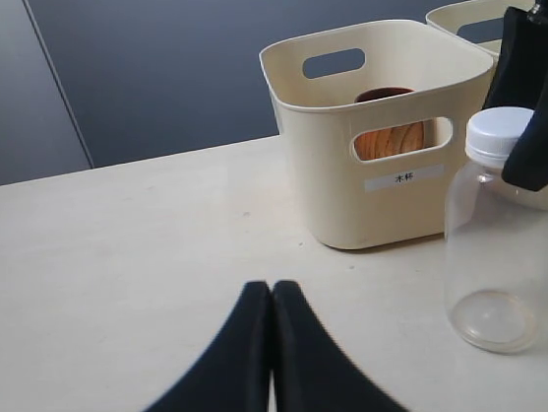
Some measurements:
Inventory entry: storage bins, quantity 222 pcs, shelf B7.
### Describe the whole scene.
A pale tabletop stands in front of a grey wall or partition. A cream bin with handle holes and a printed label has a brown wood-grained item inside, and part of a similar bin shows behind it. On the right is a clear bottle with a white cap and a black device next to it, and black gripper fingers show at the bottom.

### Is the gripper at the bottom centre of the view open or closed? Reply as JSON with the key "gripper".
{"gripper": "closed"}

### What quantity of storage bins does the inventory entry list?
The entry lists 222 pcs.

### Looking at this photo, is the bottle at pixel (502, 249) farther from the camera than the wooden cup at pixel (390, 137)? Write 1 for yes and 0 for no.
0

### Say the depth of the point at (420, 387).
328 mm.

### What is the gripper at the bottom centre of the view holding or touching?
It isn't visibly holding anything.

